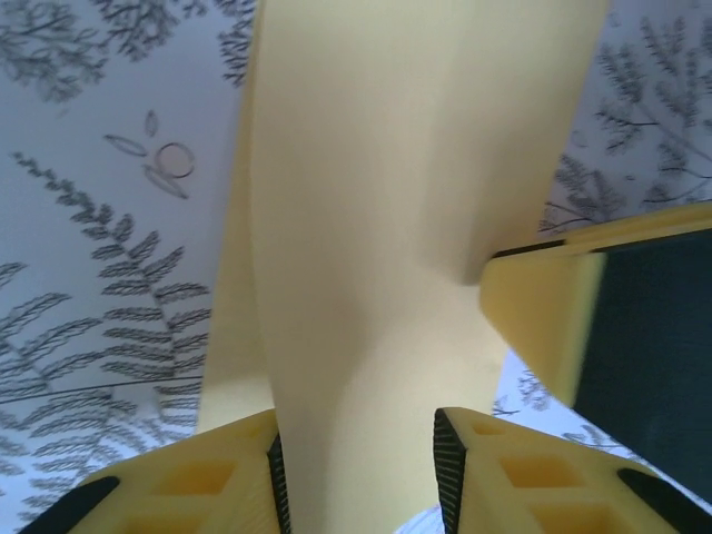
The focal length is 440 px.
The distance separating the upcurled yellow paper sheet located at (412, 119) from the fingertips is 75 millimeters.
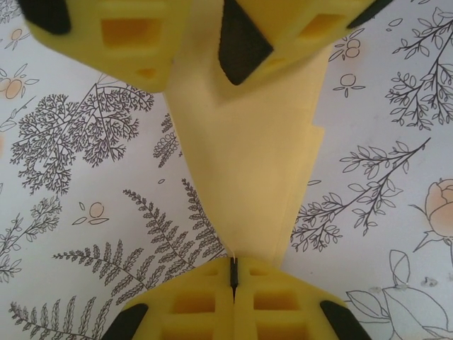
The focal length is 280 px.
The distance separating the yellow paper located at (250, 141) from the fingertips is 49 millimeters.
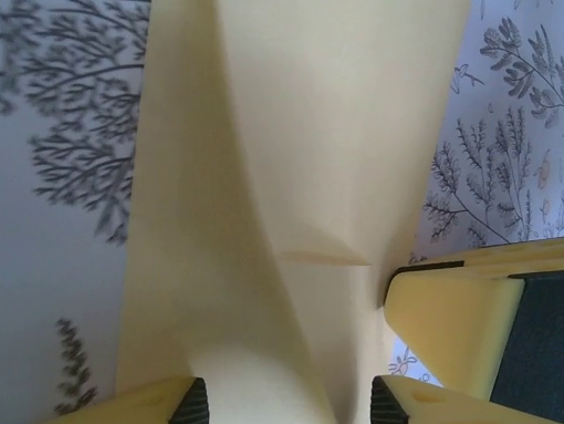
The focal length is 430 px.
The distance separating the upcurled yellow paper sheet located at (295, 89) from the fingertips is 69 millimeters.
